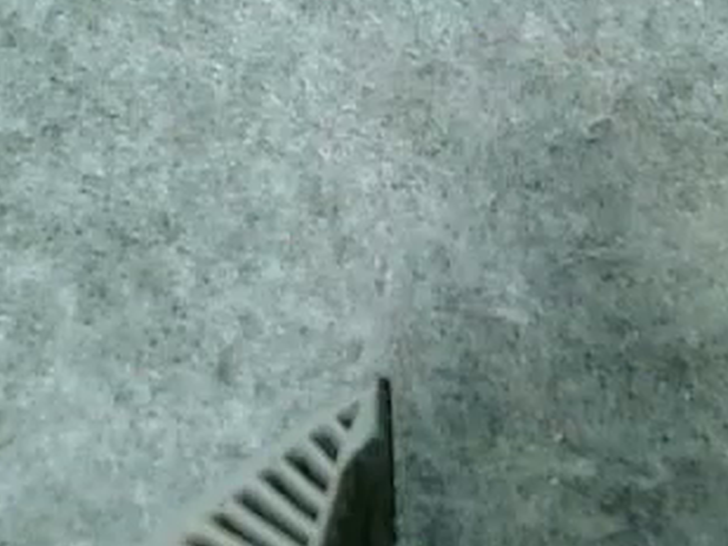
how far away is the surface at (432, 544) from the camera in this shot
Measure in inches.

roughly 6.3 inches

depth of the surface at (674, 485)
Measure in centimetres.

roughly 16.8 centimetres

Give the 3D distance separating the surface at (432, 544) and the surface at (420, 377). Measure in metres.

roughly 0.026 metres

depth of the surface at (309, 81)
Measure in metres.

roughly 0.183 metres

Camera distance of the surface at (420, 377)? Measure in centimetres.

roughly 16.9 centimetres

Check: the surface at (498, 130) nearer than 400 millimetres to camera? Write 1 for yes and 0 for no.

1

